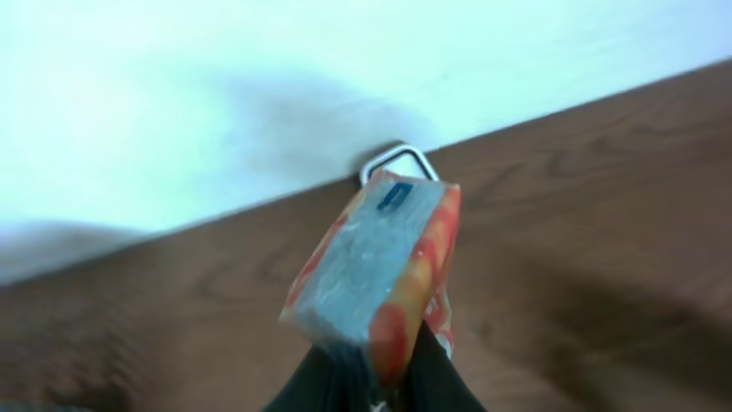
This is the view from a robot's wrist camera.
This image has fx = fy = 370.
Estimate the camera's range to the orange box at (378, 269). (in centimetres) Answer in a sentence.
In this image, the depth of the orange box at (378, 269) is roughly 7.7 cm.
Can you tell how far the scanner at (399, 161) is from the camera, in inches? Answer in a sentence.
In this image, the depth of the scanner at (399, 161) is roughly 18.5 in.
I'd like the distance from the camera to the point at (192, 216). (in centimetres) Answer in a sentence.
The camera is separated from the point at (192, 216) by 52.2 cm.
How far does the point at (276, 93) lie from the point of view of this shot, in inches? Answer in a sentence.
From where the picture was taken, the point at (276, 93) is about 15.2 in away.
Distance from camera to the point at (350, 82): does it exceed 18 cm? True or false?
True.
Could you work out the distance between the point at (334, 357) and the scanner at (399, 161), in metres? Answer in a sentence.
A straight line from the point at (334, 357) to the scanner at (399, 161) would be 0.410 m long.
